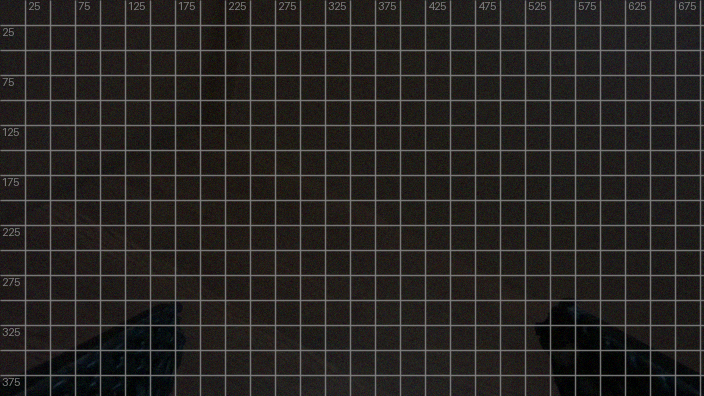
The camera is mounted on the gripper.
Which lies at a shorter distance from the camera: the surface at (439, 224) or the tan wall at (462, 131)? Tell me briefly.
Looks like the tan wall at (462, 131).
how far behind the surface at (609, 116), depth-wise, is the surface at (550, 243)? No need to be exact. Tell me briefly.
By about 0.14 metres.
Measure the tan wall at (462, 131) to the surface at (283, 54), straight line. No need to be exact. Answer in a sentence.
That's roughly 0.40 metres.
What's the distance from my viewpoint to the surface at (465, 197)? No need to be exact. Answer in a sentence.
That's 0.75 metres.
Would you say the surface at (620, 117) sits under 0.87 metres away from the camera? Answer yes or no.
Yes
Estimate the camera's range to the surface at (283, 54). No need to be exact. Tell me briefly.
Around 0.74 metres.
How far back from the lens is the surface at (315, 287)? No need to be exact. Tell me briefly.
Close to 0.62 metres.
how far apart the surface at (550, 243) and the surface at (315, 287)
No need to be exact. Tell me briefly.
About 0.48 metres, straight-line.
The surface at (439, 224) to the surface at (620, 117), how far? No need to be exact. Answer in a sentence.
They're about 0.38 metres apart.
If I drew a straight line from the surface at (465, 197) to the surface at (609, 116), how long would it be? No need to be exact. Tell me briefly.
Straight line: 0.28 metres.
